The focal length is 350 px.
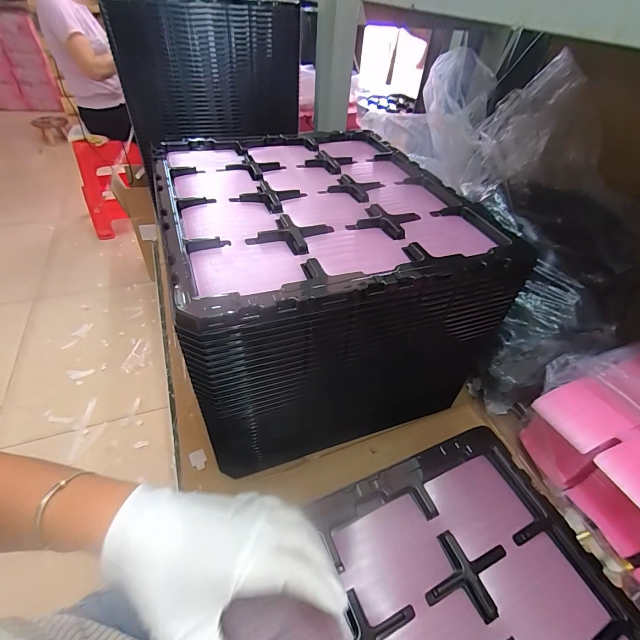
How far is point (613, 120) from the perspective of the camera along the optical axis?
590 millimetres

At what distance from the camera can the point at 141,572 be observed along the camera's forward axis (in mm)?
230

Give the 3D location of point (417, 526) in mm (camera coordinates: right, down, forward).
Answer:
(92, 195, 330)

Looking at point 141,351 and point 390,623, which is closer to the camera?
point 390,623

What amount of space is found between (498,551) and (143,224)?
1669 mm

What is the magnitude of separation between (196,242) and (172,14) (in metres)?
0.567

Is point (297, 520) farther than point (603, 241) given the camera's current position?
No

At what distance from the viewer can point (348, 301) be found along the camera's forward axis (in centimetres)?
28.4

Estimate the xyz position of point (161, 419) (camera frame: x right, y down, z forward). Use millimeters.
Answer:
(-572, 359, 1265)

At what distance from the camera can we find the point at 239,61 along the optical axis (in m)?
0.745

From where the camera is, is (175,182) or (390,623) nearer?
(390,623)

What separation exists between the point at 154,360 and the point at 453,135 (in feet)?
4.293

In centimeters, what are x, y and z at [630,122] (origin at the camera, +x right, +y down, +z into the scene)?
(52.0, -33.0, 58.5)

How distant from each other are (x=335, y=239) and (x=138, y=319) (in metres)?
1.501

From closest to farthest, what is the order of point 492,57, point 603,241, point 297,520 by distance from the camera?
1. point 297,520
2. point 603,241
3. point 492,57

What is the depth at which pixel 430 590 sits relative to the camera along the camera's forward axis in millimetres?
298

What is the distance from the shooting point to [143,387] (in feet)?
4.376

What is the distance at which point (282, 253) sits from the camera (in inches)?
12.98

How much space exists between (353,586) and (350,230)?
32.7 cm

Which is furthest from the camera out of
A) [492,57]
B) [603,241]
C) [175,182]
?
[492,57]

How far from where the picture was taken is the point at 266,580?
22.7cm

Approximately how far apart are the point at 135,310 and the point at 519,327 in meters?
1.618

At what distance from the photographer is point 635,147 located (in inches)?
23.85
